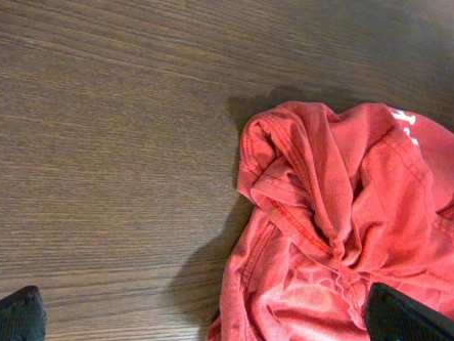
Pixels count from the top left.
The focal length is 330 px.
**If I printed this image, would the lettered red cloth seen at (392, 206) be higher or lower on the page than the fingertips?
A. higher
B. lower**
A

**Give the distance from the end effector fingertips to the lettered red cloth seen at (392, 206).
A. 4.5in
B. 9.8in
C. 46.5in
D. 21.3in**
B

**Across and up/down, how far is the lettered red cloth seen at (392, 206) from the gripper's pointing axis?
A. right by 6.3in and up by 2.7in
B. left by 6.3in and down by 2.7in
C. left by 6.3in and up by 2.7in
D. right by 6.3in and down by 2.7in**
D

